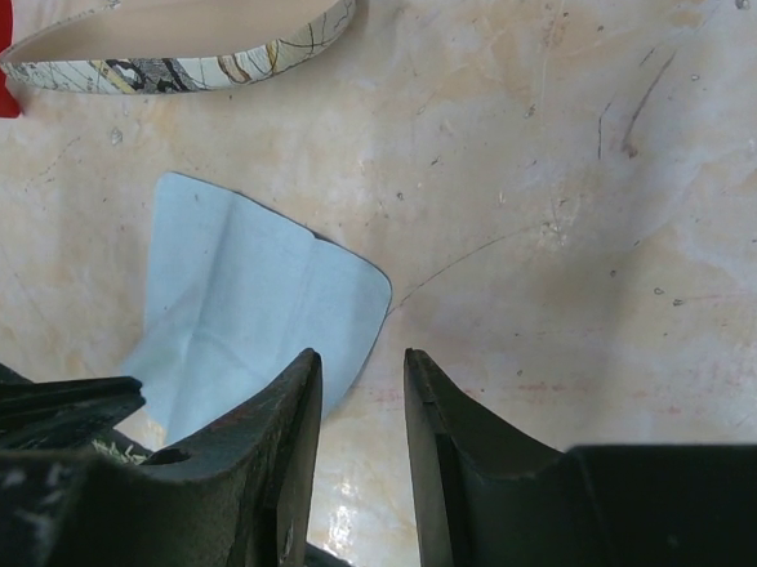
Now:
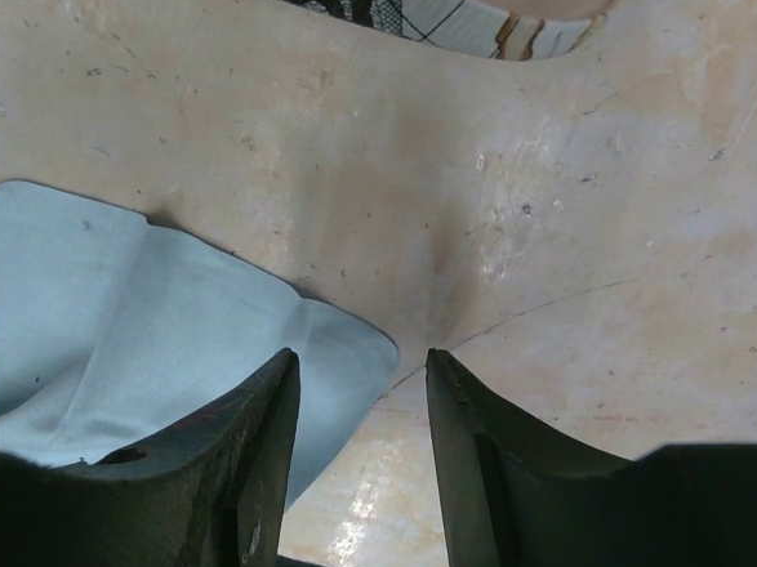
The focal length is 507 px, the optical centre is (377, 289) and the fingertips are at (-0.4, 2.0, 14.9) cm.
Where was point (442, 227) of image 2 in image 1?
[350, 223]
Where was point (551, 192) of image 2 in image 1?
[413, 178]
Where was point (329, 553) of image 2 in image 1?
[336, 541]
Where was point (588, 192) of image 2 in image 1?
[440, 171]
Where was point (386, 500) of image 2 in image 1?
[368, 483]
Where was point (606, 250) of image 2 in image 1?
[470, 215]
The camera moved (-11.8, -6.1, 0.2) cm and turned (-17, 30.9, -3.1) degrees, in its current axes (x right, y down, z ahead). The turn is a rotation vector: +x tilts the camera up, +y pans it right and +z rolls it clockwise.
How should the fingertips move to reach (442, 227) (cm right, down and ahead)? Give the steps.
In image 1: (350, 223)
Lens distortion: small
Without the rotation = (350, 223) rotated by (17, -30.9, 3.1) degrees = (23, 10)
Parallax in x = 23 − 442 = -419 px
Pixels from centre = 23 − 377 = -354 px
Depth = (focal length × move right − pixels from centre × move ahead) ÷ parallax = (507 × (-11.8) − (-354) × 0.2) ÷ (-419) = (-5982.6 − (-70.8)) ÷ (-419) = -5911.8 ÷ (-419) = 14.1 cm
Right of the camera = (x − centre x) × depth ÷ focal length = (442 − 377) × 14.1 ÷ 507 = 1.8 cm
Down from the camera = (y − centre y) × depth ÷ focal length = (227 − 289) × 14.1 ÷ 507 = -1.7 cm
From the fingertips = (right, down, depth) − fingertips = (1.8, -1.7, 14.1) − (-0.4, 2.0, 14.9) = (2.2, -3.7, -0.8) cm
Would closing now pinch that exact spot? no
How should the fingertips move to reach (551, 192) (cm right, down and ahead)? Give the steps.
In image 1: (413, 178)
Lens distortion: small
Without the rotation = (413, 178) rotated by (17, -30.9, 3.1) degrees = (116, -32)
Parallax in x = 116 − 551 = -435 px
Pixels from centre = 116 − 377 = -261 px
Depth = (focal length × move right − pixels from centre × move ahead) ÷ parallax = (507 × (-11.8) − (-261) × 0.2) ÷ (-435) = (-5982.6 − (-52.2)) ÷ (-435) = -5930.4 ÷ (-435) = 13.6 cm
Right of the camera = (x − centre x) × depth ÷ focal length = (551 − 377) × 13.6 ÷ 507 = 4.7 cm
Down from the camera = (y − centre y) × depth ÷ focal length = (192 − 289) × 13.6 ÷ 507 = -2.6 cm
From the fingertips = (right, down, depth) − fingertips = (4.7, -2.6, 13.6) − (-0.4, 2.0, 14.9) = (5.1, -4.6, -1.3) cm
Would closing now pinch that exact spot? no
